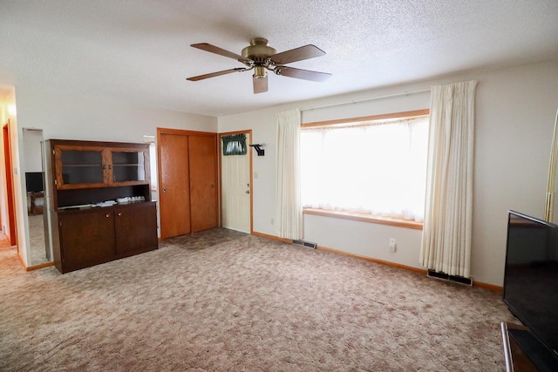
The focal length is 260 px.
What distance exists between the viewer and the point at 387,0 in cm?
162

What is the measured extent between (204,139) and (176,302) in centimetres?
370

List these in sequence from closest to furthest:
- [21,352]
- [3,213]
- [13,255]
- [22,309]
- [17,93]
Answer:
1. [21,352]
2. [22,309]
3. [17,93]
4. [13,255]
5. [3,213]

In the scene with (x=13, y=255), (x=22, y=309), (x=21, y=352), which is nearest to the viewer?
(x=21, y=352)

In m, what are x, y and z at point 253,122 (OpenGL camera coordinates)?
(-0.52, 1.27, -5.18)

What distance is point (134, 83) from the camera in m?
3.28

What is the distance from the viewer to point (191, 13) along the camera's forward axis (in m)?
1.75

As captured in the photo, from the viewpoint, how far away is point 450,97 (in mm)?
3041

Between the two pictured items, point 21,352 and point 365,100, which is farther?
point 365,100

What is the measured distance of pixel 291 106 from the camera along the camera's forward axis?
4598 millimetres

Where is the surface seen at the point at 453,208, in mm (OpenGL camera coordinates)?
(2063, -268, -3053)

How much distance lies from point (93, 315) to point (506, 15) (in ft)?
13.8

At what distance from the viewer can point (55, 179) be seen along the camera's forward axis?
3.45m

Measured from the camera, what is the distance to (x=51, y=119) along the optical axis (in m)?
3.63

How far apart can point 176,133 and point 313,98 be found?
9.06 feet

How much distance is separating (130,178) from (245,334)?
3.22 meters

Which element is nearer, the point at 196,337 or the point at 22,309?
the point at 196,337

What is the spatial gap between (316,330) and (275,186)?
2.97 meters

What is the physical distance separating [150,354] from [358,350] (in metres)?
1.62

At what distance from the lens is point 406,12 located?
176 centimetres

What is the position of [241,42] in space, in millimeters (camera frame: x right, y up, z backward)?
(-319, 1211, -2178)

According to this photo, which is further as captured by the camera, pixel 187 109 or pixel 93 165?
pixel 187 109

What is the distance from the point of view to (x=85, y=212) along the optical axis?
358 cm
